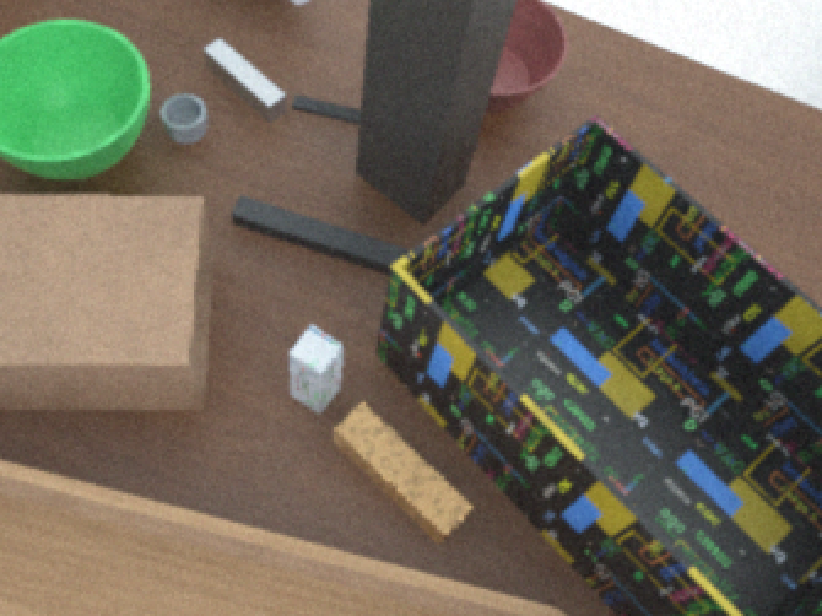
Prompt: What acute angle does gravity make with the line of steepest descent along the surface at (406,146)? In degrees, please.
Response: 0

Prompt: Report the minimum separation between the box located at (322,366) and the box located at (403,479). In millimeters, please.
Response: 18

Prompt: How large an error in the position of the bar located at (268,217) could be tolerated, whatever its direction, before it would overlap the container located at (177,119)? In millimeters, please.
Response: 63

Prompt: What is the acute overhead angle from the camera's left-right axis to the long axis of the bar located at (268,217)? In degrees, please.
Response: 18

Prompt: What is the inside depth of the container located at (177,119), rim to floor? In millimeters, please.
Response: 16

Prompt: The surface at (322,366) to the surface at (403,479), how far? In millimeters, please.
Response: 81

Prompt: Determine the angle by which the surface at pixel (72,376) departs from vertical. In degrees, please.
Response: 1

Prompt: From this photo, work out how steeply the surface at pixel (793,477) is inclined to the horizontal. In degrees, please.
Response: 1

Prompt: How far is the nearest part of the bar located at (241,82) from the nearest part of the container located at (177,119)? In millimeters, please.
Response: 31

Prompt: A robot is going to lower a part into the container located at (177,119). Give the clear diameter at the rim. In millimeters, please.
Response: 25

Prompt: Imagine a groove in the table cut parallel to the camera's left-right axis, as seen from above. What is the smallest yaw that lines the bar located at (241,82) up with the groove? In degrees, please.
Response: 44

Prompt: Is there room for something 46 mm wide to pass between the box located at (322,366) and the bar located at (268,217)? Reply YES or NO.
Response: YES

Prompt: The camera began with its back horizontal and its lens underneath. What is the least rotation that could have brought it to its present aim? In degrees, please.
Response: 27

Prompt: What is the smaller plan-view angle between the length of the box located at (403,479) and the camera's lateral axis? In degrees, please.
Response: 43

